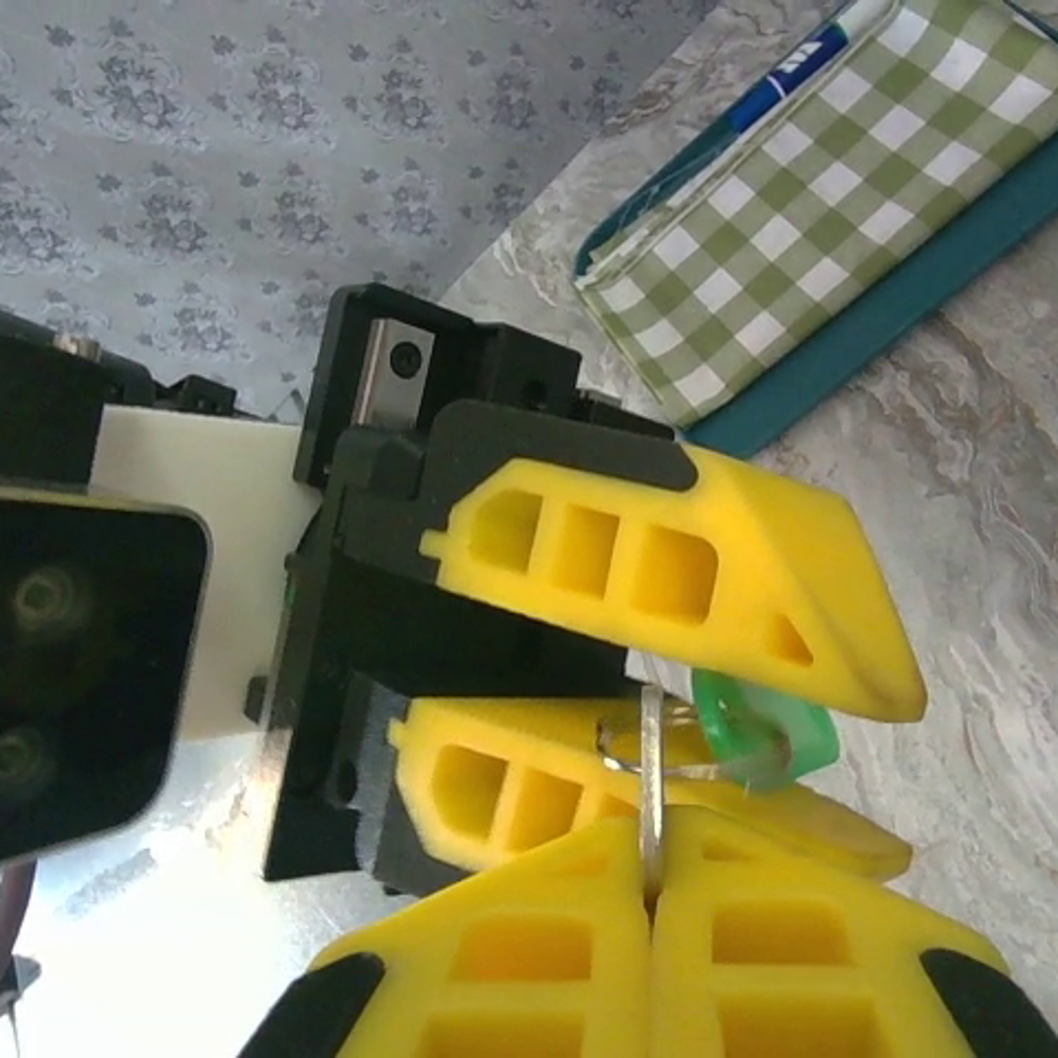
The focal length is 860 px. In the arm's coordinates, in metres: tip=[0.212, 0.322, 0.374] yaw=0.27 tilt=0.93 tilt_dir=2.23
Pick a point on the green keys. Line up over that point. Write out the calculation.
Green keys: at (765, 735)
Where the gripper would land: (1006, 869)
Gap right in the picture ≈ 0.006 m (measured parallel to the ground, though from here the point appears left of the landing spot)
Gap up in the picture ≈ 0.016 m
Picture right, in the arm's axes = (cos(yaw), sin(yaw)) = (cos(0.27), sin(0.27)) = (0.964, 0.267)
Picture up, in the arm's axes = (-sin(yaw), cos(yaw)) = (-0.267, 0.964)
Move = gap right × picture right + gap up × picture up = 0.006 × (0.964, 0.267) + 0.016 × (-0.267, 0.964) = (0.002, 0.017) m
New position = tip + move = (0.212, 0.322) + (0.002, 0.017) = (0.214, 0.339) m
Length of the move = √(0.002² + 0.017²) = 0.017 m
Lined up before moving (within 0.02 m)? 0.017 < 0.02, so yes
